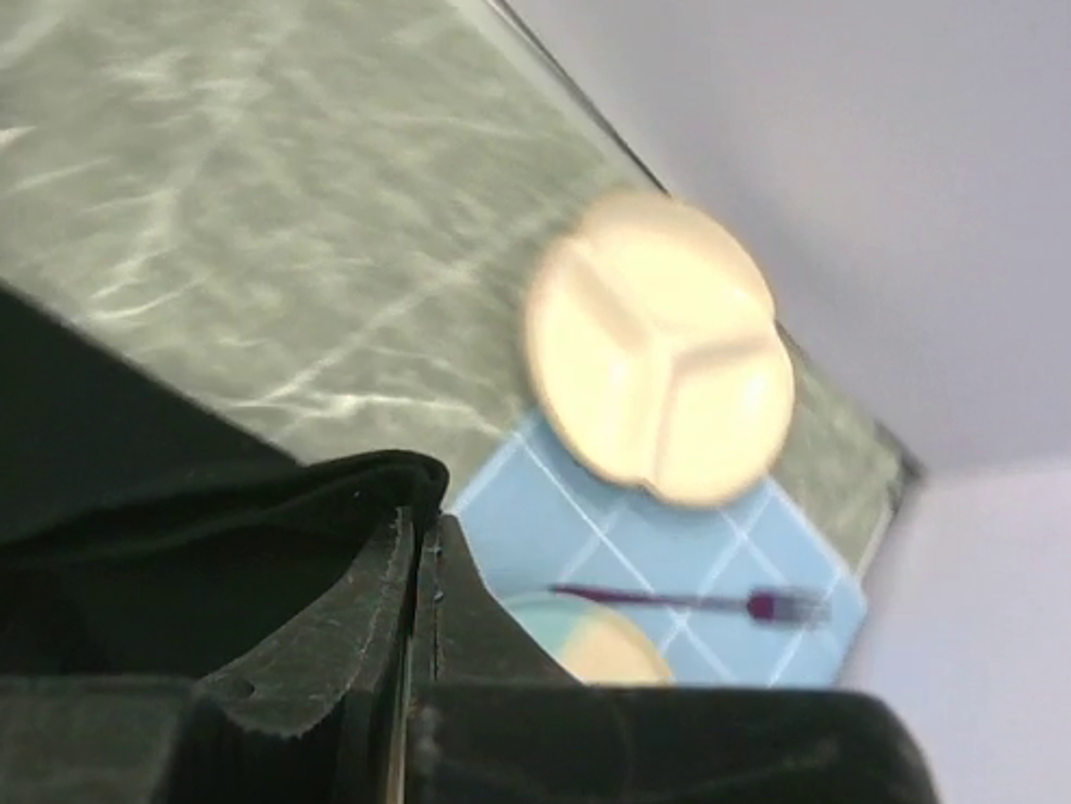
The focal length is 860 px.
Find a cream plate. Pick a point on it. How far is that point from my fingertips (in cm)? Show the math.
Where the fingertips would meet: pixel (420, 534), depth ≈ 14.9 cm
Cream plate: pixel (657, 346), depth ≈ 55.8 cm
Forward = object depth - fingertip depth = 55.8 - 14.9 = 40.9 cm
Right of the fingertips ≈ 13.9 cm
Down from the fingertips ≈ -7.2 cm
Straight-line distance = sqrt(forward^2 + right^2 + down^2) = sqrt(40.9^2 + 13.9^2 + (-7.2)^2) = 43.8 cm
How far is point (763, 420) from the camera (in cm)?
58.2
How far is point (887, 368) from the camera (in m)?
0.636
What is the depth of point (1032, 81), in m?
0.437
